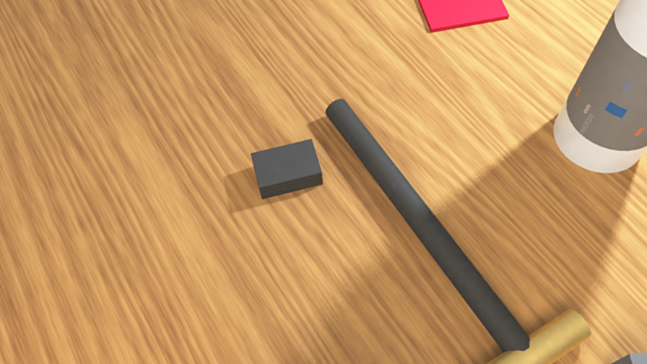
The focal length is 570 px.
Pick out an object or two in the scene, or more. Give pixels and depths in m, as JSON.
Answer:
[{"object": "block", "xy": [287, 168], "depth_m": 0.548}]

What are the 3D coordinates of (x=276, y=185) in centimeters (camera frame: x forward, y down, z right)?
(54.4, 0.3, -4.4)

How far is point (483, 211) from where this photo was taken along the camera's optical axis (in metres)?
0.545

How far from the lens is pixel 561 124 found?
1.850 feet

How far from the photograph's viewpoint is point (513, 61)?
0.634 metres

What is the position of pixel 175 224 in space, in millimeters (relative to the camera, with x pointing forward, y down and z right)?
(550, 41, -143)

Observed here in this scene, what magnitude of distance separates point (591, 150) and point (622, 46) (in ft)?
0.404

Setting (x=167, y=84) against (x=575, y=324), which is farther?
(x=167, y=84)

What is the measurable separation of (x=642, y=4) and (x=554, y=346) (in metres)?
0.267

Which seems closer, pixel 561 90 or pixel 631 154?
pixel 631 154

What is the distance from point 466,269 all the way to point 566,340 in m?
0.094

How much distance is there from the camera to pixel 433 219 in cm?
51.7

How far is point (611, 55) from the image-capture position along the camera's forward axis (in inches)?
18.10

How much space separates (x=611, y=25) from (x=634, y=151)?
133mm

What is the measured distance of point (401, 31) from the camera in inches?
26.09

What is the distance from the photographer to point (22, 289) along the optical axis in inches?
20.62

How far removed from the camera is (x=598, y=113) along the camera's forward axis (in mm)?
502
